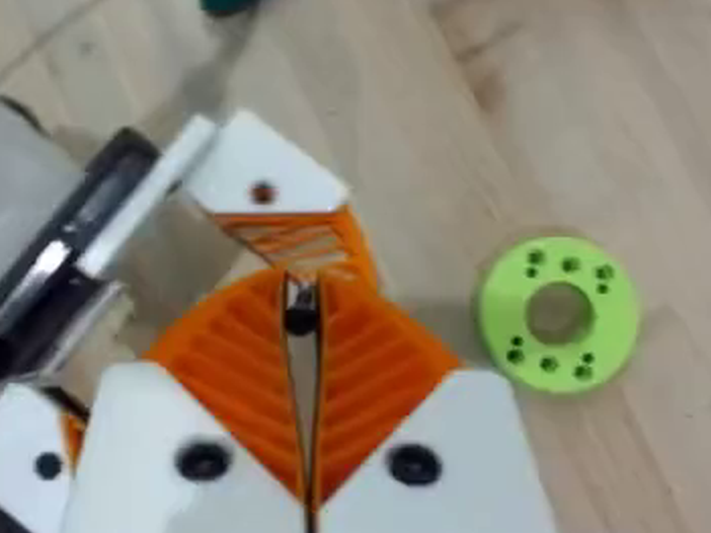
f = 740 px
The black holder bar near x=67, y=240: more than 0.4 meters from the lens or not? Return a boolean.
False
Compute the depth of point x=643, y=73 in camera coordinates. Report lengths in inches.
Looks like 17.8 inches.
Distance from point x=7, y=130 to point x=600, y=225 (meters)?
Close to 0.337 meters.
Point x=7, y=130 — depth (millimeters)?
Roughly 232 millimeters.
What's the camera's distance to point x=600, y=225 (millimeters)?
Around 450 millimeters.
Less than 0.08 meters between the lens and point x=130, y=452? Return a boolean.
False
